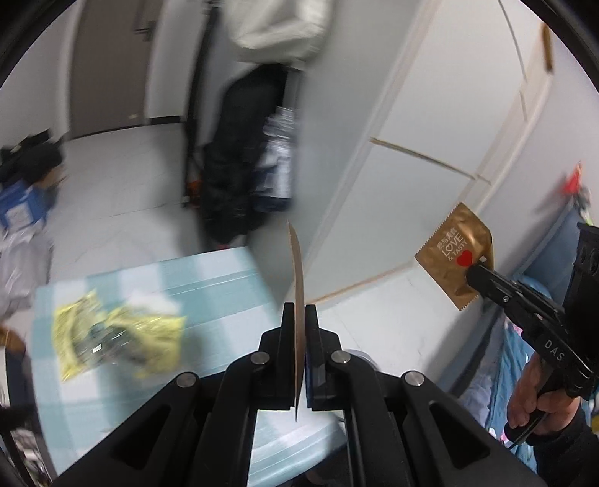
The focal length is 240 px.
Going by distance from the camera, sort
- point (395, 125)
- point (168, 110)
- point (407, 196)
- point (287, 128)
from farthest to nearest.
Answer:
point (168, 110)
point (407, 196)
point (287, 128)
point (395, 125)

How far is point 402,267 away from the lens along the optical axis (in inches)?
46.09

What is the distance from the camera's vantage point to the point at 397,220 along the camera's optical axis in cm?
65.7

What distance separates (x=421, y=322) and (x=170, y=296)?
1.112 m

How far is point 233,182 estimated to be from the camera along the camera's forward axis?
49.6 centimetres

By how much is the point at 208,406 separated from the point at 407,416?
0.229 ft

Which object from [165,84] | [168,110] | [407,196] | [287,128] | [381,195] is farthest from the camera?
[168,110]

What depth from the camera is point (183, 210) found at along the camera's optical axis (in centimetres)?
107.3

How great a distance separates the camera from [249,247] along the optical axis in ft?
2.589

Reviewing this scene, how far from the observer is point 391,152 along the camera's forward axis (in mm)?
407

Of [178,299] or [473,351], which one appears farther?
[473,351]

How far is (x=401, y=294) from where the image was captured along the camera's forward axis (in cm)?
111.8

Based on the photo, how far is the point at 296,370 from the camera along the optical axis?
0.262 feet

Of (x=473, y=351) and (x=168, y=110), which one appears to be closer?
(x=473, y=351)

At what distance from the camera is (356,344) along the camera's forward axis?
2.741 feet

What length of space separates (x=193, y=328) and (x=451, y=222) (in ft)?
1.148

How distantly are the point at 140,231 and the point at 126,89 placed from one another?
1677 mm

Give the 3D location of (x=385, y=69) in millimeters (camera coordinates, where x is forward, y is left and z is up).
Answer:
(269, -131, 265)

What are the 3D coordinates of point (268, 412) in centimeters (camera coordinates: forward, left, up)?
(25.2, 4.1, -22.3)

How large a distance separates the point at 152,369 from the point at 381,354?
2.761ft

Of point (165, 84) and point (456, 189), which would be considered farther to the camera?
point (165, 84)

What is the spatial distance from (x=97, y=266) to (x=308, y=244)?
86.3 cm

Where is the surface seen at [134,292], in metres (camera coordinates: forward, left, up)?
(0.302, 0.263, -0.075)
